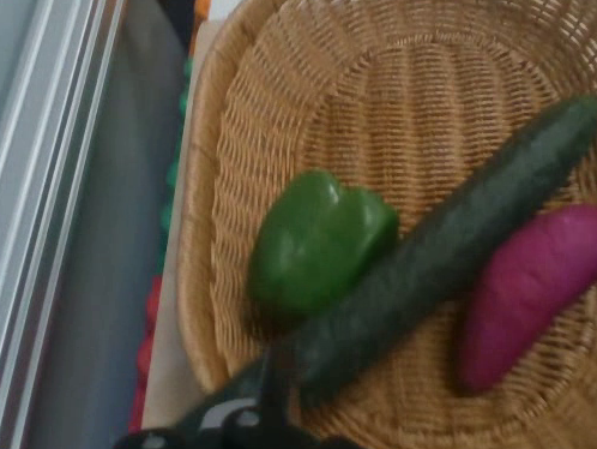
Query: Pixel (363, 154) is how far from the camera (inches)? Digits only.
Result: 18.1
Query: How far is pixel (203, 383) from where the picture was taken (inches)? Digits only.
Result: 13.7
Query: Depth reading at the cucumber at (439, 253) (inches)? Digits only.
Result: 13.9
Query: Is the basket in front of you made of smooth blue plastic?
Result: No, the basket is tan and has a woven wicker look.
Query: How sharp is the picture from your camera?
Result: Slightly blurry and soft
Query: how far is it pixel (365, 173) to the cucumber at (439, 253)
(in inches) Digits only.
Result: 4.5
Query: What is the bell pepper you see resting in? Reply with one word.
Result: Basket
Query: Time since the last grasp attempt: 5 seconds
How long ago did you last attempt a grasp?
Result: 5 seconds ago
